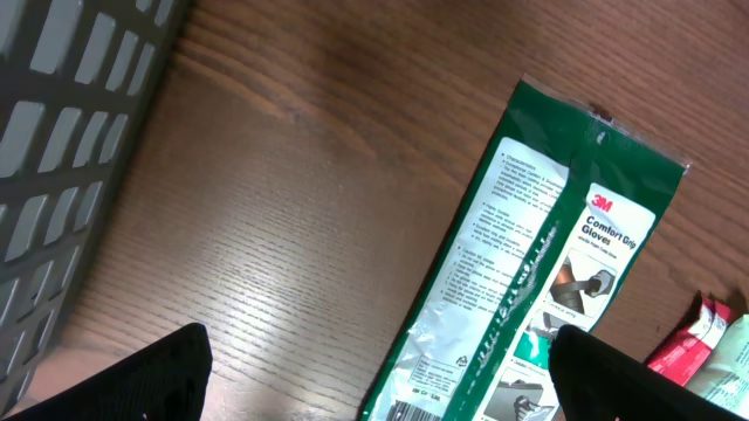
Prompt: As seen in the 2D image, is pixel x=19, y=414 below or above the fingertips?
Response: below

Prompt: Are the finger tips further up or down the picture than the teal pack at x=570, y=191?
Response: down

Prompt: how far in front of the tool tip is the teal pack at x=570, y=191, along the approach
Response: 165 millimetres

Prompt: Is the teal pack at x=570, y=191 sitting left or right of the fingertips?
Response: right

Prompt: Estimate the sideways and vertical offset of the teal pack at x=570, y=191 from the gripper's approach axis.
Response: right 130 millimetres, then down 28 millimetres

